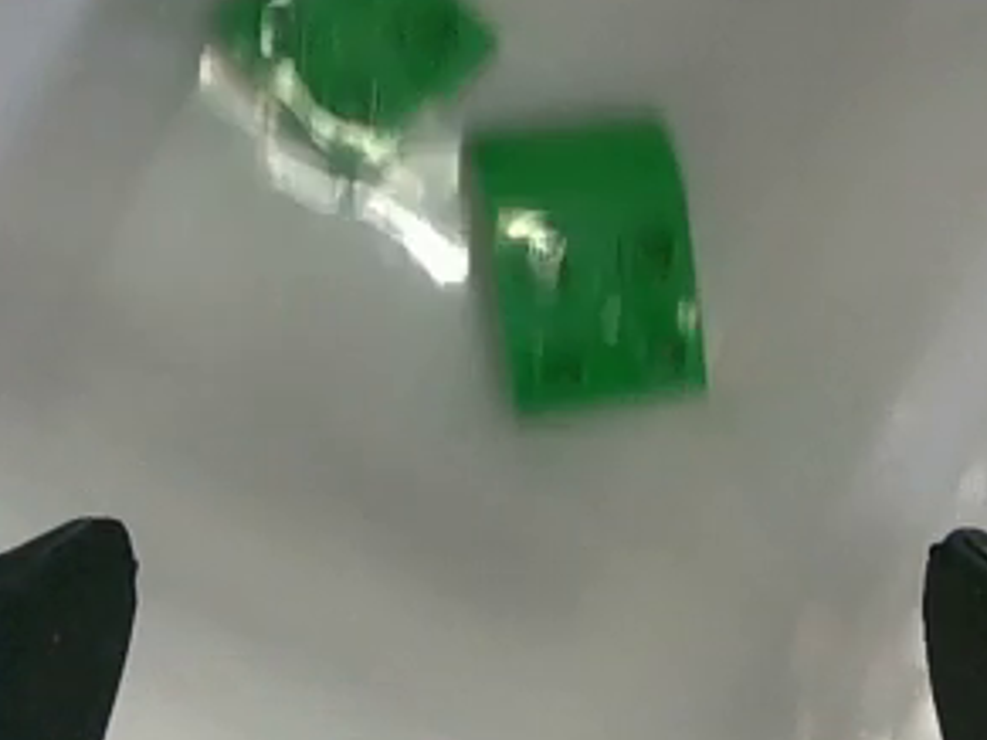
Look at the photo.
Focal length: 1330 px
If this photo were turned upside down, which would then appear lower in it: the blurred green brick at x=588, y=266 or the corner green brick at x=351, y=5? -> the corner green brick
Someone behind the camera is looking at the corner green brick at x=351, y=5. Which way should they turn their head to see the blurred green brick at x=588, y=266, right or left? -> right
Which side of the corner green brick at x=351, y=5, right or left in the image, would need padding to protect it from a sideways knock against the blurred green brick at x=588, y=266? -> right
